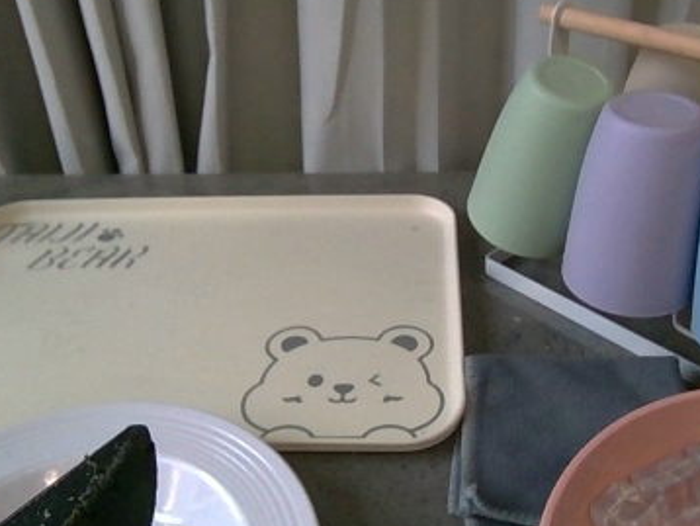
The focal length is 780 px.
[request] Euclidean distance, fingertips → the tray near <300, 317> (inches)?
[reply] Around 16.7 inches
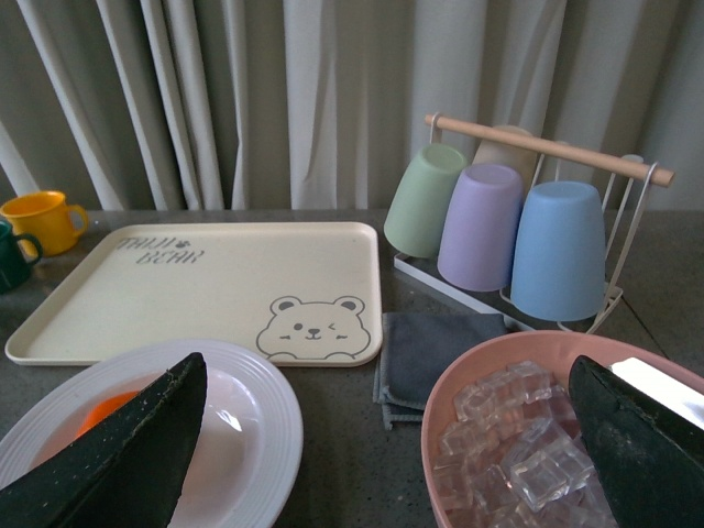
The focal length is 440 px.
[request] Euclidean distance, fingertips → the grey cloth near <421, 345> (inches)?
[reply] Around 12.9 inches
